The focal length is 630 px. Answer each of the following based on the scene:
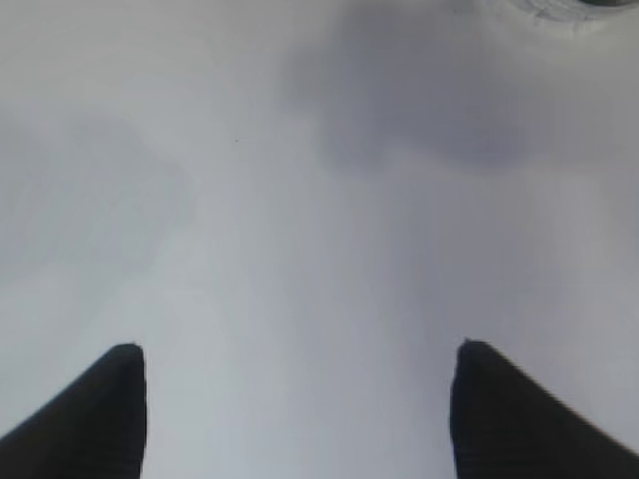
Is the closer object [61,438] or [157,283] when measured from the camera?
[61,438]

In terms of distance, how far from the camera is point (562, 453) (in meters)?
0.083

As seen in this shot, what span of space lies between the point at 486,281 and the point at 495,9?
0.357 ft

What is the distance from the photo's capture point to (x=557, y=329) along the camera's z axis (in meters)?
0.263

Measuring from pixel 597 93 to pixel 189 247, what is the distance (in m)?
0.174

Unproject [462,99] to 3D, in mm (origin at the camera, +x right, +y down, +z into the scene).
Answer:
(57, -56, 256)

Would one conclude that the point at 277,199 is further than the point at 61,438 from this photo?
Yes

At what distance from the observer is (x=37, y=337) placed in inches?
9.97

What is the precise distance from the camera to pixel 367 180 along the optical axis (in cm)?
25.6

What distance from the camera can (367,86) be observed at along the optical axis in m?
0.254

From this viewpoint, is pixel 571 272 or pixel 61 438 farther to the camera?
pixel 571 272

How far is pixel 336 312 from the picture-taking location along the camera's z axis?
258 millimetres

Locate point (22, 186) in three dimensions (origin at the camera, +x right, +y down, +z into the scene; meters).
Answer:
(-0.120, -0.021, 0.250)

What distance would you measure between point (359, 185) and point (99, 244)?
4.24 inches

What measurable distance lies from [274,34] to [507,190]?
0.113m

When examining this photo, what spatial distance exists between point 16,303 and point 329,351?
12.8 cm

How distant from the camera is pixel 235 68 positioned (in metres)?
0.251

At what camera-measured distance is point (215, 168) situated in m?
0.253

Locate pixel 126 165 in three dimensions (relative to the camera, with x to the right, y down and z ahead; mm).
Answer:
(-78, -30, 251)

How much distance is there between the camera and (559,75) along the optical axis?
10.13 inches

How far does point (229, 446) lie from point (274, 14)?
6.91 inches
